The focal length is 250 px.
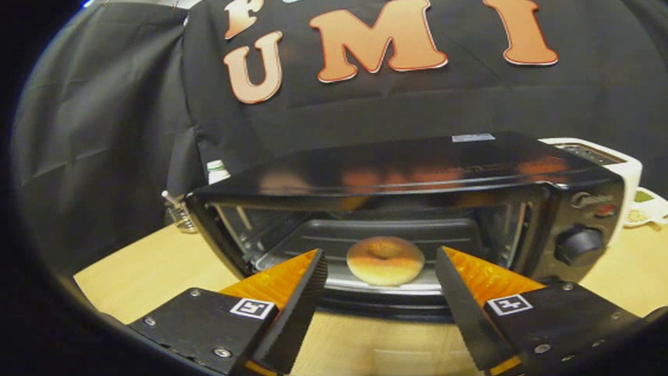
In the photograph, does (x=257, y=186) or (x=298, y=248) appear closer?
(x=257, y=186)

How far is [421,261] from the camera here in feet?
0.79

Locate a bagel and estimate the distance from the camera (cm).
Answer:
(385, 260), 24.4 cm

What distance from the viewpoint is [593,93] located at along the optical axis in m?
0.37

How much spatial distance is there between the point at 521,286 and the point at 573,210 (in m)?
0.08

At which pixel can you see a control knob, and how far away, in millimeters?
[579,244], 102 millimeters

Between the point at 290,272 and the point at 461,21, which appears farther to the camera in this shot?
the point at 461,21

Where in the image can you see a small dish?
(646,209)

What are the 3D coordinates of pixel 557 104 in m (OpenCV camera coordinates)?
(0.588, -0.247, 0.446)

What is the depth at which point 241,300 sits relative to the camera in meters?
0.09

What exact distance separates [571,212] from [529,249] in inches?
1.71

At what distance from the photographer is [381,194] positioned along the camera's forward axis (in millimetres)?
168

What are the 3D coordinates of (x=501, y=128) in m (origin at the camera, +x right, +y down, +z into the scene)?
(0.440, -0.176, 0.554)

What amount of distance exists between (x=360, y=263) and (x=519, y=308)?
20.0 cm

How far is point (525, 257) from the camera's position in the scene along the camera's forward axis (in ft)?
0.45

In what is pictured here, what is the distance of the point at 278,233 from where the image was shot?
1.149ft

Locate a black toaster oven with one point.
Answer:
(413, 209)

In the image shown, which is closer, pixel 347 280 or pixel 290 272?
pixel 290 272

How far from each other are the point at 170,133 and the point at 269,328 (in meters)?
1.22

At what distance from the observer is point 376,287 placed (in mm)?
235

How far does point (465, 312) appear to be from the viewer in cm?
8.5

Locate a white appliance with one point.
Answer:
(611, 163)
